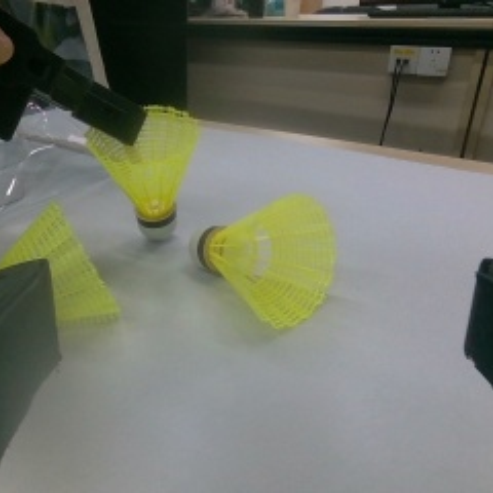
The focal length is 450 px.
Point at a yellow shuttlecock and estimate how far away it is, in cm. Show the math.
Position in the image: (272, 251)
Edges: (250, 213), (296, 323)
Apparent size = √((296 - 250)² + (323 - 213)²) = 119 px
Real size ≈ 6.1 cm
Distance = focal length · real size / apparent size = 450 · 6.1 / 119 = 23.1 cm
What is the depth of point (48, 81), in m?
0.211
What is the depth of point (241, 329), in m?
0.220
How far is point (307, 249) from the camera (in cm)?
24.0
